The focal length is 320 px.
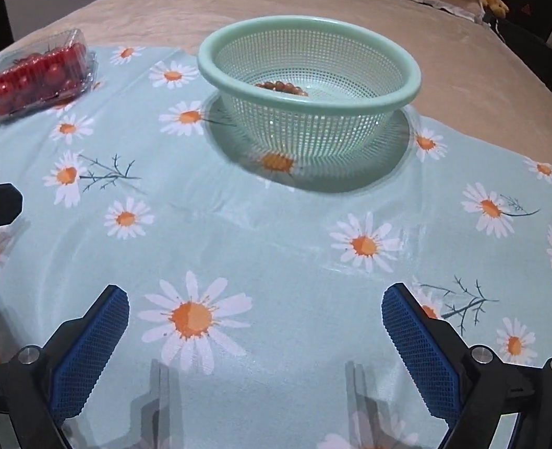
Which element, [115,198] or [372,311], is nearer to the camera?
[372,311]

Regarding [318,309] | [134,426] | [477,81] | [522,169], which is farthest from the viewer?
[477,81]

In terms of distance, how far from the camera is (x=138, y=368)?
0.154 m

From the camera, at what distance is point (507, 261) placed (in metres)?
0.214

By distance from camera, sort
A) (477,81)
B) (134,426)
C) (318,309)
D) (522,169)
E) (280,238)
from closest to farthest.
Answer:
(134,426)
(318,309)
(280,238)
(522,169)
(477,81)

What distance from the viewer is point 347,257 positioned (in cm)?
21.8

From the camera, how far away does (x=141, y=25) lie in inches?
20.10

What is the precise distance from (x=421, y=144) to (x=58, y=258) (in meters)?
0.335

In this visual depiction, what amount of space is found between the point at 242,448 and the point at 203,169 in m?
0.208

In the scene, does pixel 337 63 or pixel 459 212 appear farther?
pixel 337 63

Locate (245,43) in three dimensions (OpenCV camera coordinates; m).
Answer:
(-0.031, -0.199, 0.314)

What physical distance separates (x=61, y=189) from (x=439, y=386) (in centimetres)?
28.1

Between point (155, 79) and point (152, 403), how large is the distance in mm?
344

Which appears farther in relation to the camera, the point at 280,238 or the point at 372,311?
the point at 280,238

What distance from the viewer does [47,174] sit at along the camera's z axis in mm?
232

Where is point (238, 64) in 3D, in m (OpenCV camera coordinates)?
(-0.039, -0.175, 0.321)

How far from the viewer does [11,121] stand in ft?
0.973

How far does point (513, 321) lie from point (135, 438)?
25.5 centimetres

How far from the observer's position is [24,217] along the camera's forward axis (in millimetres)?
201

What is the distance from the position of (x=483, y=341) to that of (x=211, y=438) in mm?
179

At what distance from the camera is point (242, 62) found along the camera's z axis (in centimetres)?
32.5

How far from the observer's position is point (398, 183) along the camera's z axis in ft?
0.862

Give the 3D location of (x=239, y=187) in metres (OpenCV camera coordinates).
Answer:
(-0.029, -0.029, 0.250)
